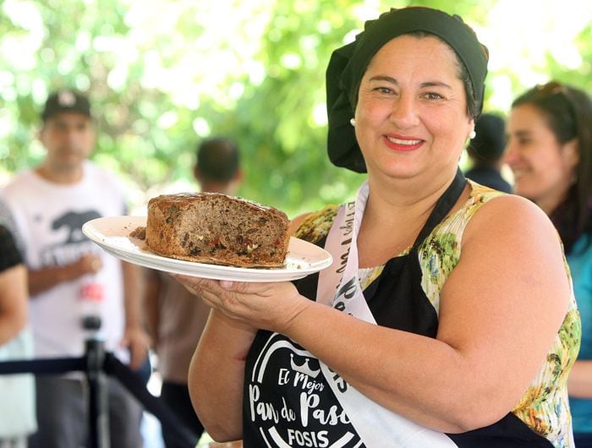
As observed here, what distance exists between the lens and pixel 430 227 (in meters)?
1.90

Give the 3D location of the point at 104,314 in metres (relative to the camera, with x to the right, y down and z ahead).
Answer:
(-1.11, 0.52, 4.66)

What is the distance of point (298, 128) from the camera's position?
5152 millimetres

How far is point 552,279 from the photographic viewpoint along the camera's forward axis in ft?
5.45

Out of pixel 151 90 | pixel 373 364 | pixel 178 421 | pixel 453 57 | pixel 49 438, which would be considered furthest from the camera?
pixel 151 90

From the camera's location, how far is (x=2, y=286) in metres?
3.76

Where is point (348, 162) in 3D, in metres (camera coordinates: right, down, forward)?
(0.15, -0.18, 2.35)

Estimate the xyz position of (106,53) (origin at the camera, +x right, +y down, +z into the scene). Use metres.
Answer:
(-2.13, -1.92, 9.02)

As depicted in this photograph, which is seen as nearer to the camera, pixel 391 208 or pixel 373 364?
pixel 373 364

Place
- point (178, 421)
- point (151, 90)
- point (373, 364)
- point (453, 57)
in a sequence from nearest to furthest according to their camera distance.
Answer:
point (373, 364) → point (453, 57) → point (178, 421) → point (151, 90)

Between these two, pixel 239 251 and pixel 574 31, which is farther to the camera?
pixel 574 31

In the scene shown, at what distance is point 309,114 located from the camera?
5012 millimetres

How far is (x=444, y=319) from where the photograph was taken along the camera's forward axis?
5.46ft

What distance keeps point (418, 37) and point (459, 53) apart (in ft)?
0.35

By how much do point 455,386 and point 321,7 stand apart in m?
3.52

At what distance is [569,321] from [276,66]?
3.69m

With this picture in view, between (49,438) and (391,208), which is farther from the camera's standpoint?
(49,438)

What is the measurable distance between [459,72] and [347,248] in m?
0.51

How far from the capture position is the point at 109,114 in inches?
410

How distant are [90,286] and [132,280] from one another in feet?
1.22

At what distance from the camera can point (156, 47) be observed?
6527 millimetres

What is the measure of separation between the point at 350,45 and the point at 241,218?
0.59m

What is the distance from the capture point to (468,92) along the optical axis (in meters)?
1.93
